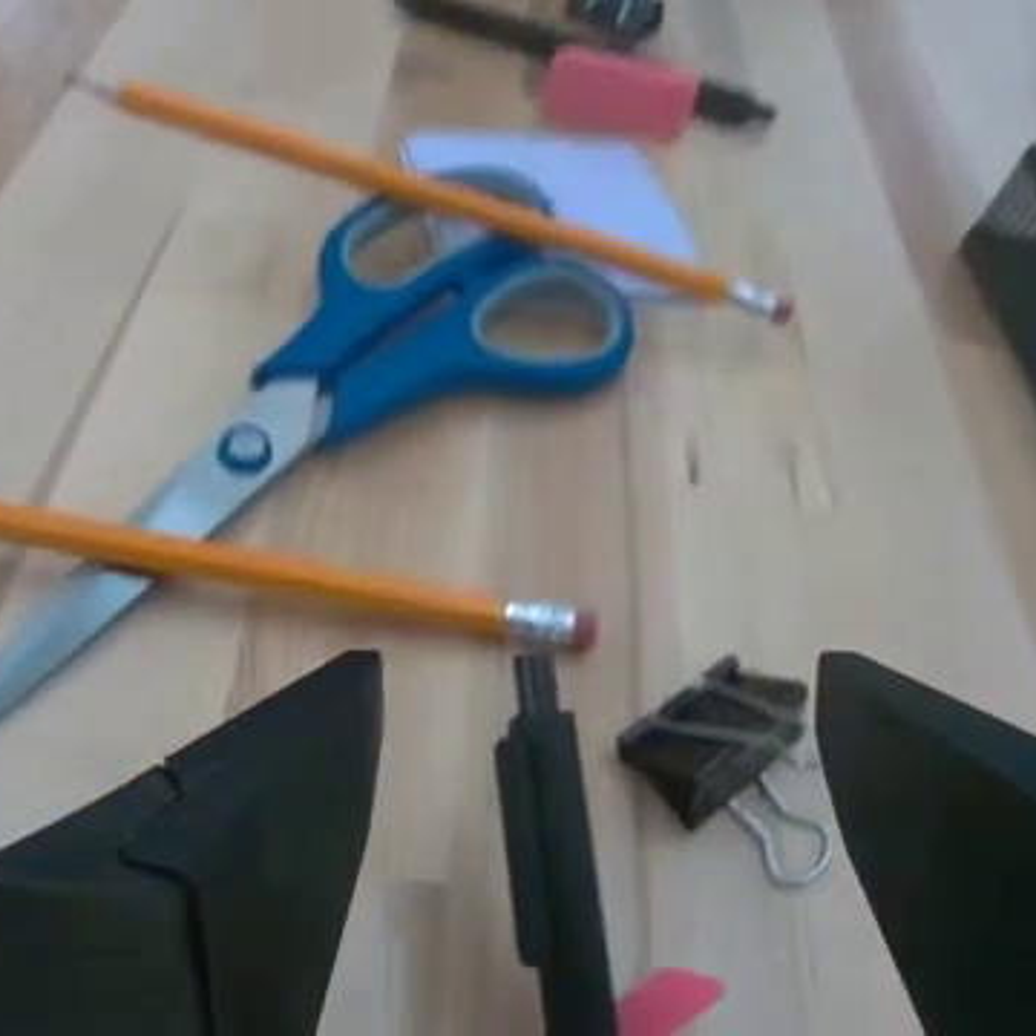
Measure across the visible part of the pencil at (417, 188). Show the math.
Physical size ≈ 22.1 cm
Edges: (70, 75), (793, 311)
Size in the image = sqrt((793 - 70)^2 + (311 - 75)^2) = 761 px
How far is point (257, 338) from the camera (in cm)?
22.6
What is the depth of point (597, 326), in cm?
25.1
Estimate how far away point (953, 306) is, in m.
0.29
